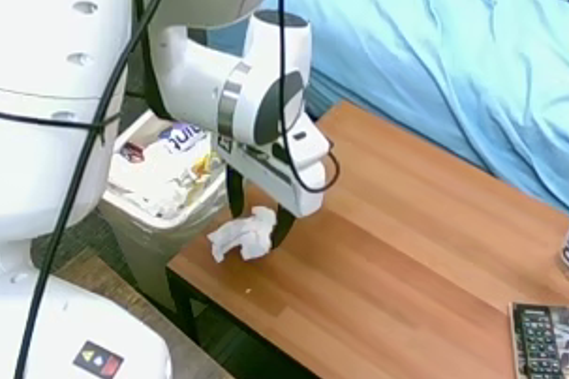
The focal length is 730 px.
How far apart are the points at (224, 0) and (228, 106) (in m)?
0.209
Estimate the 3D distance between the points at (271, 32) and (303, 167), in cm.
18.5
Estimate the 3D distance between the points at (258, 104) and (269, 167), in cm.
18.8
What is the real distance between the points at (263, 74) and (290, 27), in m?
0.077
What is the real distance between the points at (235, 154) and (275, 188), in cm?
8.6
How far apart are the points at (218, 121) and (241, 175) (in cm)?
23.8
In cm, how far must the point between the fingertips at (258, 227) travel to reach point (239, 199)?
5.0
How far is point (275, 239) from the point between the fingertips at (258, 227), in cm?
5.4
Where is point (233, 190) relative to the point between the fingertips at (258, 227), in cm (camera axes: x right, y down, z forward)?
-3.6, -5.6, -0.5
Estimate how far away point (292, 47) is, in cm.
87.1
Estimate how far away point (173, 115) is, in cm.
86.3
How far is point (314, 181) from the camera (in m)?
0.952
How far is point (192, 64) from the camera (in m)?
0.844
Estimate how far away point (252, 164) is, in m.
1.015
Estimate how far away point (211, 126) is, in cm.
85.4
